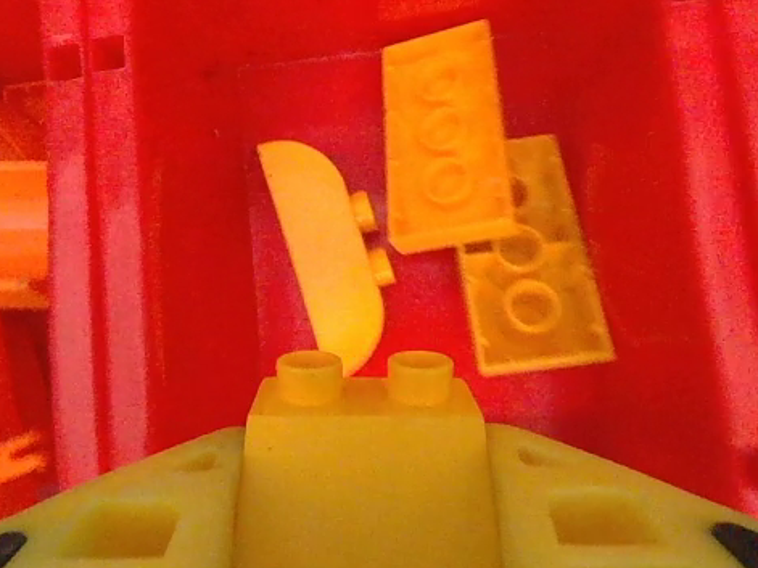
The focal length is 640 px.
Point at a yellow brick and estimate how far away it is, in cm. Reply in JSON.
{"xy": [364, 462], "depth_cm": 7.7}
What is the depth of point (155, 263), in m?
0.124
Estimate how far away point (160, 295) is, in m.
0.124
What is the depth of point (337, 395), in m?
0.085
